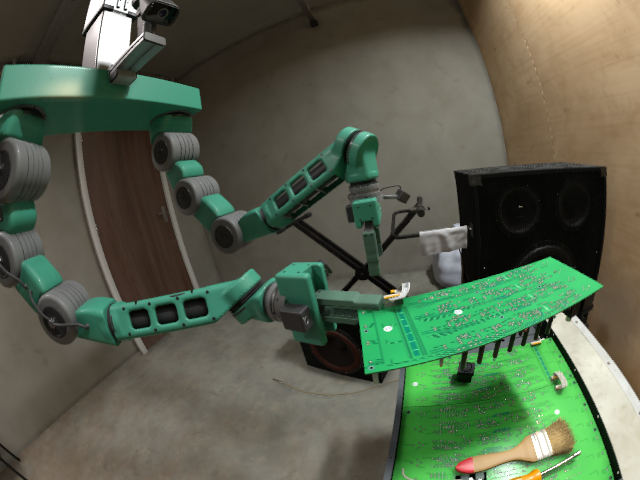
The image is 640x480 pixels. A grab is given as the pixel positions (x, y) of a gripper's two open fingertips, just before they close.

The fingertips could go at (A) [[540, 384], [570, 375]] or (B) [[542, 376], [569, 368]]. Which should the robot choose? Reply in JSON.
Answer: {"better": "A", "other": "slips"}

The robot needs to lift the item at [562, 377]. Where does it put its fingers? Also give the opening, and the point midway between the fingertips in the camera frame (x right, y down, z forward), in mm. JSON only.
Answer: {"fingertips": [[551, 373], [565, 393]], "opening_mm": 52, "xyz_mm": [384, 230, 204]}

